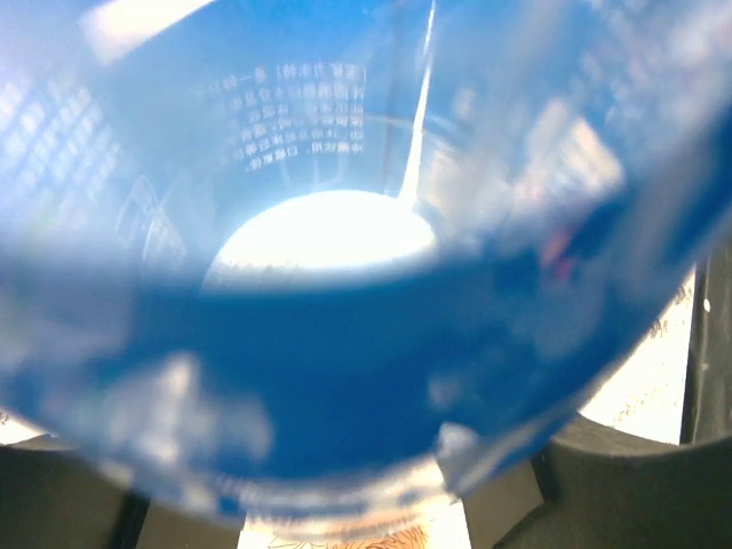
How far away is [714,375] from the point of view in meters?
0.19

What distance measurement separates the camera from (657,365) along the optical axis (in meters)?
0.18

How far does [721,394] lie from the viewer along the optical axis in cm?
19.0

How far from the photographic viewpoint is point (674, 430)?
183 mm

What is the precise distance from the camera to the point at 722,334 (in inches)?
7.60

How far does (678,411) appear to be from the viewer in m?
0.18
